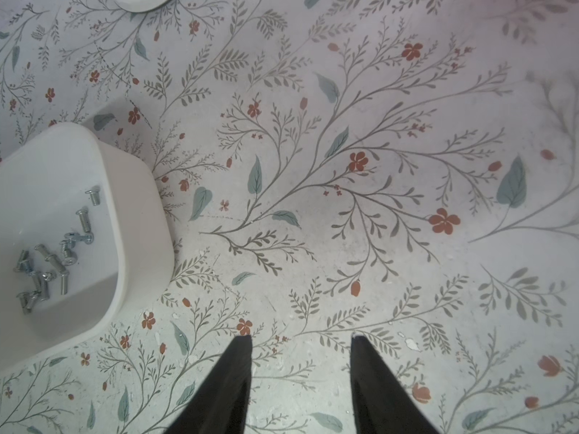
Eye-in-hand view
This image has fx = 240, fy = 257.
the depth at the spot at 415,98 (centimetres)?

18.3

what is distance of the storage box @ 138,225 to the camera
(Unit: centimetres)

19.8

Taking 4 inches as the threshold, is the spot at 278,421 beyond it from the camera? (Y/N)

Y

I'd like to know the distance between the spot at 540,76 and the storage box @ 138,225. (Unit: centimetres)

31.2

